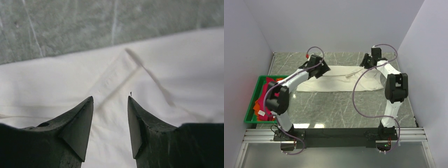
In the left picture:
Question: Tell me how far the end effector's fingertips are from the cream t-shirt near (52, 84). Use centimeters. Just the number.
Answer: 20

